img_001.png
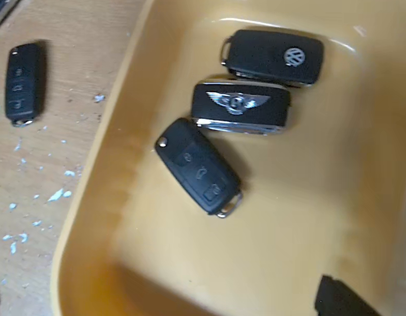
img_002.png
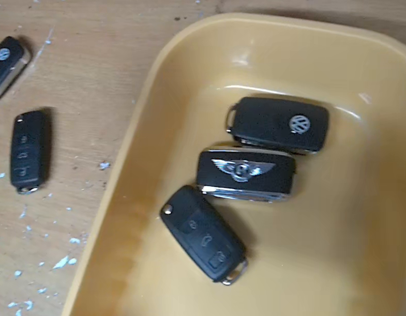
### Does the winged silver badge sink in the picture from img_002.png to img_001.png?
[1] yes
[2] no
[2] no

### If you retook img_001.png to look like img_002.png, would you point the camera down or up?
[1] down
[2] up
[2] up

